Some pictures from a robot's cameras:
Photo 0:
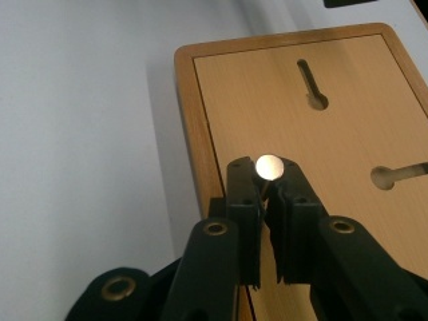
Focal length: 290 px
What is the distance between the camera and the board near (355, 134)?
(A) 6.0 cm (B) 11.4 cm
B
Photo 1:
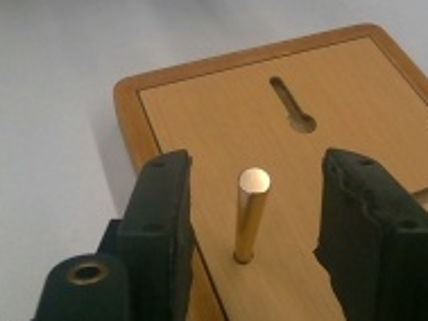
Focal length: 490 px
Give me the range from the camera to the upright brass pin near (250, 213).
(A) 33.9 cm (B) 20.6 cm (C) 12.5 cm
C
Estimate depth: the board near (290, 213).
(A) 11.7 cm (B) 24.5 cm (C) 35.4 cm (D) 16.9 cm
D
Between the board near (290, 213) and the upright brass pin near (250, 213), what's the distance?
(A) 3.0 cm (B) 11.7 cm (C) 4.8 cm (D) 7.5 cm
C
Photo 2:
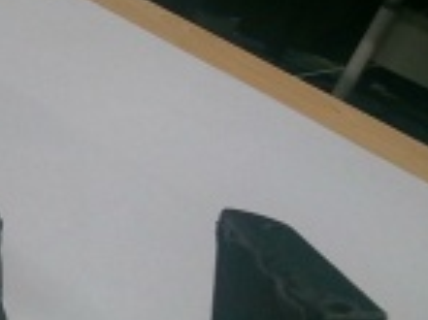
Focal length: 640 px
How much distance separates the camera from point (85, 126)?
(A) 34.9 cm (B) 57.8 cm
A
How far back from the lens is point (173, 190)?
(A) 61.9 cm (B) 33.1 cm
B
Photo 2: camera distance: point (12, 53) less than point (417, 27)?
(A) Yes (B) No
A
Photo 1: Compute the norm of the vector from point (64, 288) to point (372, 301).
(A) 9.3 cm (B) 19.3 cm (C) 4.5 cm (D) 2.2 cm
C
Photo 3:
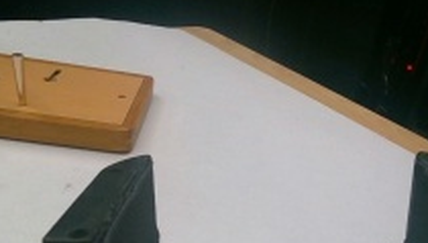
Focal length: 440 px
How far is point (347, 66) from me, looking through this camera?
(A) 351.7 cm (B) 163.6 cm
B
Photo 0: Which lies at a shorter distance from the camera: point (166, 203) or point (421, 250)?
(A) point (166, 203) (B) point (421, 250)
B
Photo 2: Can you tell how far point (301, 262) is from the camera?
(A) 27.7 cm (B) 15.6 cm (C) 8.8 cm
C
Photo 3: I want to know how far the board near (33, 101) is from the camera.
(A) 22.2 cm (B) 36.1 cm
B
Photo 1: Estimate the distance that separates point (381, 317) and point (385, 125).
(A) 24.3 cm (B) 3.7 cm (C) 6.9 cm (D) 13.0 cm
D
